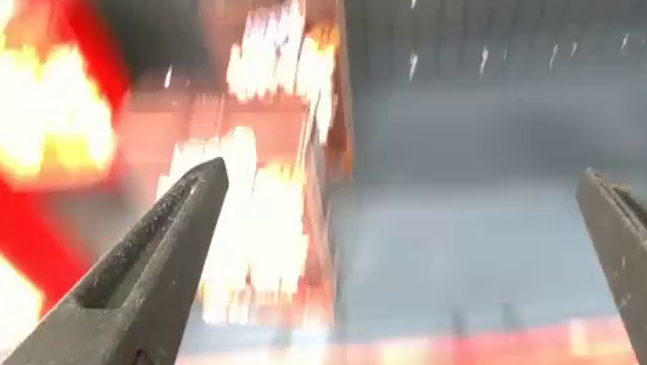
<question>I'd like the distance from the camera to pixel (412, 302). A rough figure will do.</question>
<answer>Roughly 287 mm from the viewpoint.</answer>
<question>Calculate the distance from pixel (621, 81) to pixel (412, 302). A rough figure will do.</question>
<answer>Straight line: 344 mm.</answer>
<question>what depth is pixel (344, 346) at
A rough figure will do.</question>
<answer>Maybe 270 mm.</answer>
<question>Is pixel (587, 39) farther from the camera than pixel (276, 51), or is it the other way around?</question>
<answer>Farther: pixel (587, 39)</answer>
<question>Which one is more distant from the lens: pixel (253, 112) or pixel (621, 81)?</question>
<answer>Pixel (621, 81), by depth.</answer>
